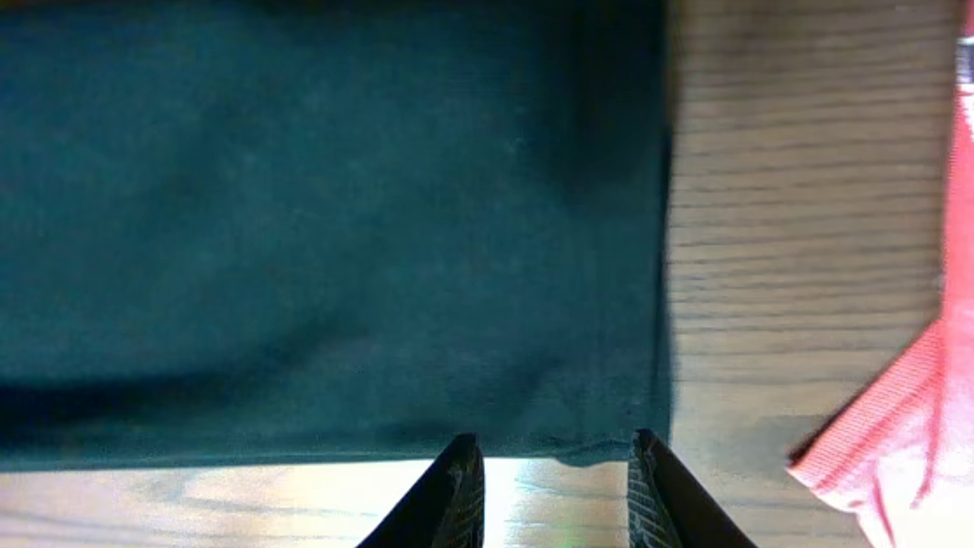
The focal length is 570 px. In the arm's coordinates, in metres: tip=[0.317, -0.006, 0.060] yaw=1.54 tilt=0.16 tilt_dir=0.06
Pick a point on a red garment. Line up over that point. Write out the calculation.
Red garment: pixel (896, 470)
Where the gripper would land: (552, 243)
Offset right in the picture ~ 0.125 m
Offset up in the picture ~ -0.091 m
Picture right, in the arm's axes = (cos(yaw), sin(yaw)) = (cos(1.54), sin(1.54)) = (0.031, 1.000)
Picture up, in the arm's axes = (-sin(yaw), cos(yaw)) = (-1.000, 0.031)
Move = offset right * picture right + offset up * picture up = 0.125 * (0.031, 1.000) + (-0.091) * (-1.000, 0.031) = (0.095, 0.122) m
Target = tip + move = (0.317, -0.006) + (0.095, 0.122) = (0.412, 0.116) m
Length of the move = sqrt(0.095**2 + 0.122**2) = 0.155 m
Lined up already (within 0.02 m)? 0.155 >= 0.02, so no
